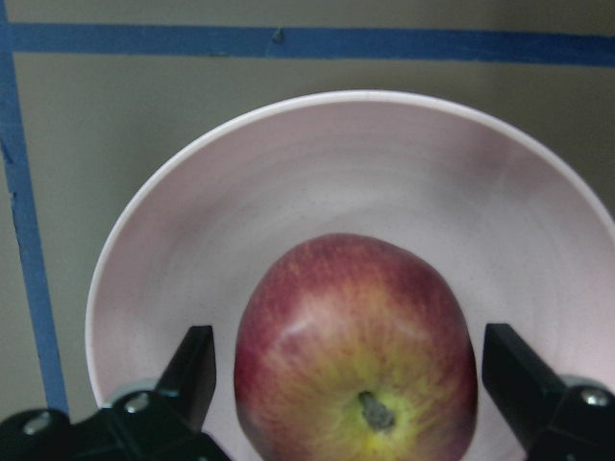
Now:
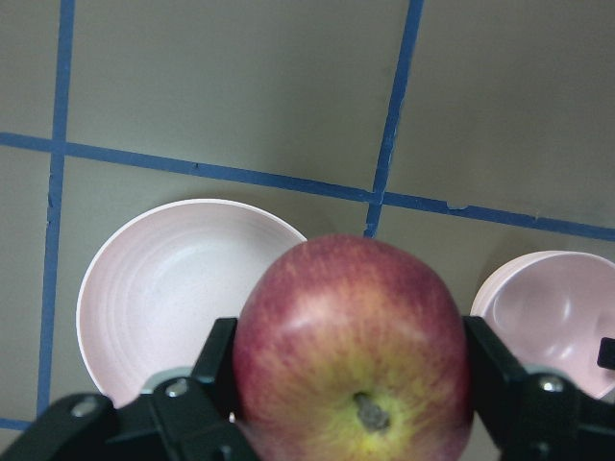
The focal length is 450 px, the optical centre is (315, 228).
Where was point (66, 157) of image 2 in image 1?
[17, 55]
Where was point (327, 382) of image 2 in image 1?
moved
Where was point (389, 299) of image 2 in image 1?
moved
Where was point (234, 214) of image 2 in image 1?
[383, 127]
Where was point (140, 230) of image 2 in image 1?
[183, 189]
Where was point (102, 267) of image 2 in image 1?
[119, 273]
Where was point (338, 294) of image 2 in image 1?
moved
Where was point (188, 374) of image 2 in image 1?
on the gripper
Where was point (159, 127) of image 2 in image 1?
out of view
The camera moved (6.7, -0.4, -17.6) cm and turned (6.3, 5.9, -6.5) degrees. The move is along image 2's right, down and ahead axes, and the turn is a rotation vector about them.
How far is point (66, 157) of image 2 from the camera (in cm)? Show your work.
Same point in image 1: (17, 55)
Lens distortion: small
Corrected for the turn = (17, 55) rotated by (-6.3, -5.9, 6.5) degrees = (-20, 63)
Disparity in y = 63 - 157 = -94 px
Pixels from centre = 63 - 228 = -165 px
Depth = (focal length * move down - pixels from centre * move ahead) / disparity = (450 * (-0.4) - (-165) * (-17.6)) / (-94) = (-180 - 2904) / (-94) = -3084 / (-94) = 32.8 cm
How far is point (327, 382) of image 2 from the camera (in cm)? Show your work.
Same point in image 1: it moved, so can't triangulate
Estimated depth ~ 11.7 cm
